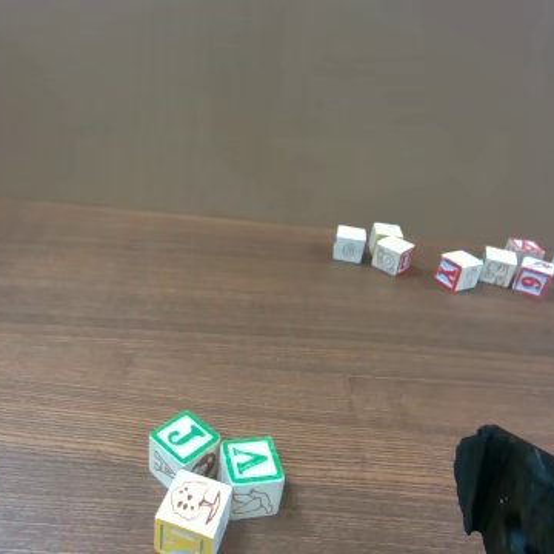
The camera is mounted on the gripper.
The green-faced cube at (185, 440) is how far from the tree cube at (459, 271)? [millimeters] Tell me briefly.
Answer: Close to 350 mm.
How wide do my fingers need to spread to hold the tree cube at (459, 271)? [millimeters] Tell me briefly.
Answer: It measures about 41 mm.
